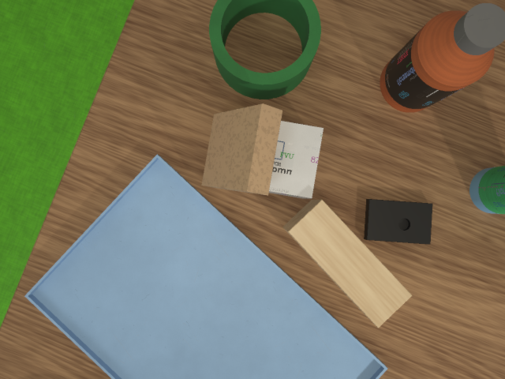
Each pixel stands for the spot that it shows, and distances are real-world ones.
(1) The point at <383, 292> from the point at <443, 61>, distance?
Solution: approximately 7.2 inches
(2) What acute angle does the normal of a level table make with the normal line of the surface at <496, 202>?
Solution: approximately 90 deg
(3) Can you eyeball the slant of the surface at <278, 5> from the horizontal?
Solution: approximately 90 deg
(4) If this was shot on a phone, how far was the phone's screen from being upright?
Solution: approximately 88 deg
